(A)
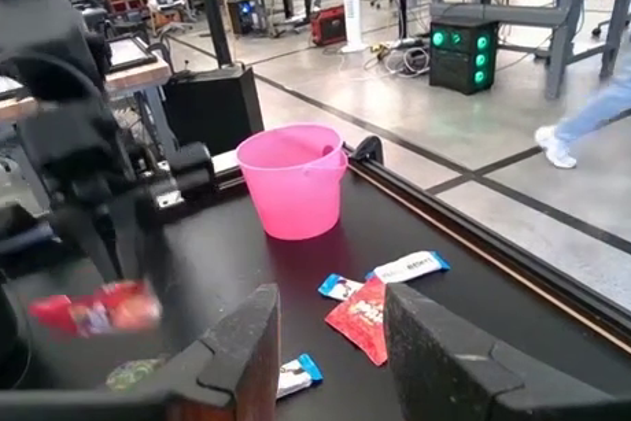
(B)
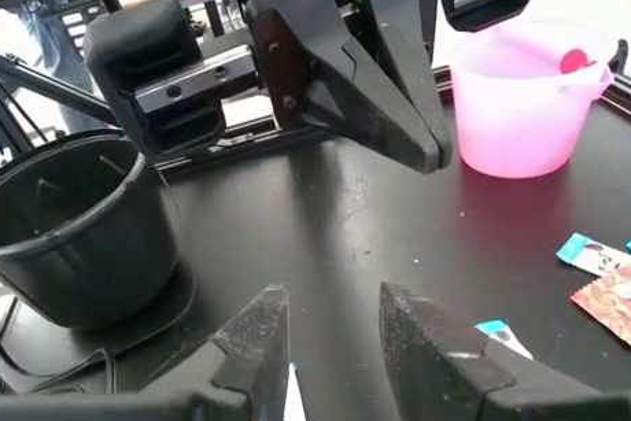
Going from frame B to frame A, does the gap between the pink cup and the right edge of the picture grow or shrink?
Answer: grow
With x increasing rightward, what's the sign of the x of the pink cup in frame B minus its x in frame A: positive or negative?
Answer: positive
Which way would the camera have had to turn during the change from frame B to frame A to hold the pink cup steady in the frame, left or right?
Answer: left
